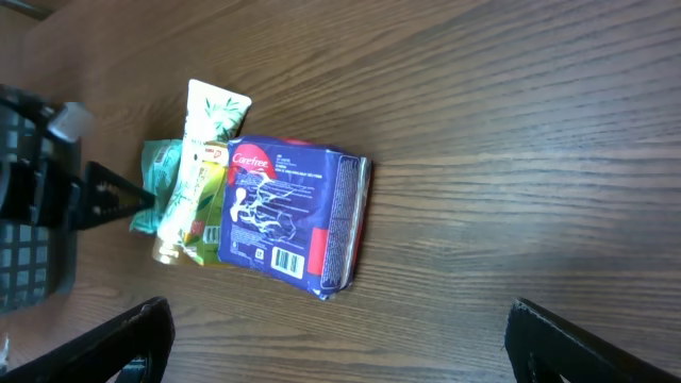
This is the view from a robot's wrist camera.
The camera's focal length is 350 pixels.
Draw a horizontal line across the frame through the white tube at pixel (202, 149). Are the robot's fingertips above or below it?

below

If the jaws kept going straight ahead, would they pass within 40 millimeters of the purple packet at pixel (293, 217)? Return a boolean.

false

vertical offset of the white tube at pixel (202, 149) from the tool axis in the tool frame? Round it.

2 inches down

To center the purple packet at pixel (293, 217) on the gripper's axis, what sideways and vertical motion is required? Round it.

1 inch left and 3 inches down

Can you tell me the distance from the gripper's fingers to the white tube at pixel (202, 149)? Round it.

13 inches

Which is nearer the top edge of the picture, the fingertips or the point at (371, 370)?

the fingertips

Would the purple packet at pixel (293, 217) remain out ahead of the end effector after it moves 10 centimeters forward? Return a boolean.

true

